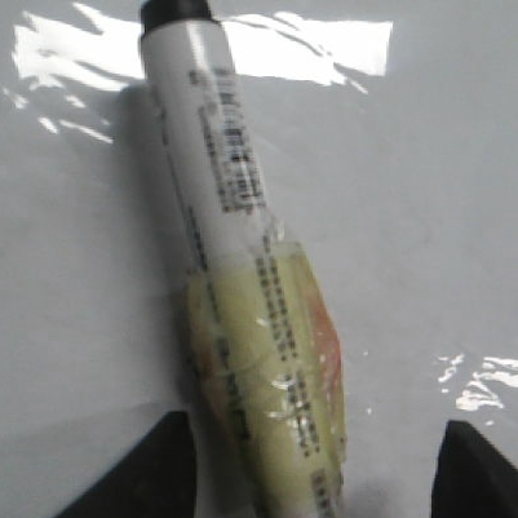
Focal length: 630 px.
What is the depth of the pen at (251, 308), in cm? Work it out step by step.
True span: about 2.5 cm
Opposite edges: (190, 327), (318, 289)
Span in pixels = sqrt((318 - 190)^2 + (327 - 289)^2) = 134 px
Depth = focal length * true span / span in pixels = 630 * 2.5 / 134 = 11.8 cm
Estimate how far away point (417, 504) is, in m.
0.147
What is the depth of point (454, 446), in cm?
10.2
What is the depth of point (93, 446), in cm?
12.2
